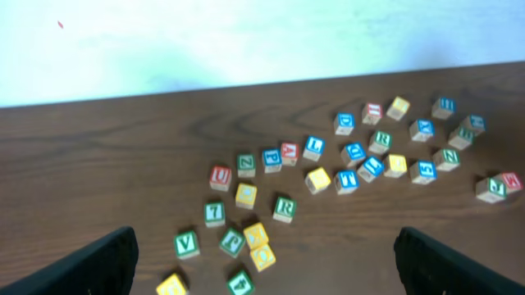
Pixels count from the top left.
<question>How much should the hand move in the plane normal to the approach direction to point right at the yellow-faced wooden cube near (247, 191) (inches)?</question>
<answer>left by 1.1 inches, then down by 7.2 inches</answer>
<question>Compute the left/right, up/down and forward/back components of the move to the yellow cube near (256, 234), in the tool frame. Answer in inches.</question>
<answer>left by 0.5 inches, then down by 8.8 inches, then forward by 9.2 inches</answer>
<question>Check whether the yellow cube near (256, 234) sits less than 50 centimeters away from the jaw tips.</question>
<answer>yes</answer>
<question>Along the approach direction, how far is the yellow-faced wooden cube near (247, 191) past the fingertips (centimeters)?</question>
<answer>about 29.0 centimeters</answer>
